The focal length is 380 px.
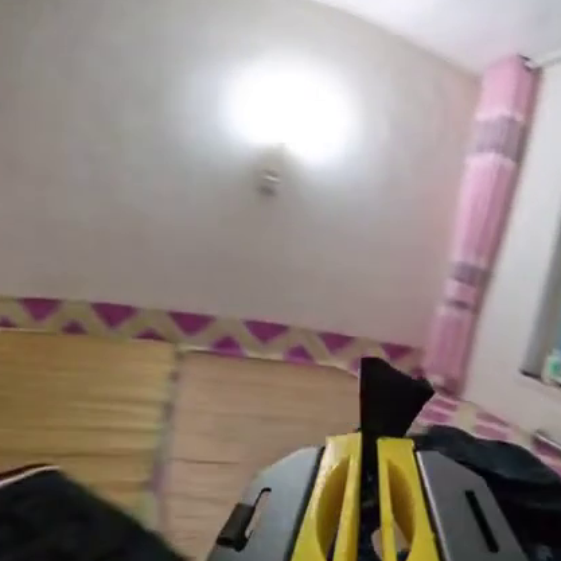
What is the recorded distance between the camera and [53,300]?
6.742 ft

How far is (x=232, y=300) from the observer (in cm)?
221.3

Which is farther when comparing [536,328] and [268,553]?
[536,328]

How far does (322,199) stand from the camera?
2.22m

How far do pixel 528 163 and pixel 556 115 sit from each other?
0.36 meters

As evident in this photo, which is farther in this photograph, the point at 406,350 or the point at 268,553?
the point at 406,350

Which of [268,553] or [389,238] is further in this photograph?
[389,238]

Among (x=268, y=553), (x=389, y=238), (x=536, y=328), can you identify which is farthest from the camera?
(x=389, y=238)

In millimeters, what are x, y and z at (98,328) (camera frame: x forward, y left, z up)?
(2107, 1036, -202)

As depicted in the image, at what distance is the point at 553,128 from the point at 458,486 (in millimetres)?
2523

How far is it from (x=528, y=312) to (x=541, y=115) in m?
1.27

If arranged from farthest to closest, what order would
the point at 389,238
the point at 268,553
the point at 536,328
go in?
the point at 389,238 > the point at 536,328 > the point at 268,553

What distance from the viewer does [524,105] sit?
2.01 meters

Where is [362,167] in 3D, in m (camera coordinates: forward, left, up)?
(2.230, -0.440, 0.674)

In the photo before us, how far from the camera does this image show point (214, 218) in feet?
7.08

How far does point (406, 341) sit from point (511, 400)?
0.83 metres

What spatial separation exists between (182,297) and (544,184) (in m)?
2.11

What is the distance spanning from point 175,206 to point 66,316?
84.3 cm

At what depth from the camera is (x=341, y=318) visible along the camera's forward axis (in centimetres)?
231.8

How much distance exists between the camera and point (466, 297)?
213.4 centimetres

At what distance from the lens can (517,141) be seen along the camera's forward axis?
6.709 feet

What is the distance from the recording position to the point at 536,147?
6.442 ft

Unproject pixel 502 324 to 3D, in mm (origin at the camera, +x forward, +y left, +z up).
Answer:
(1928, -1244, -180)
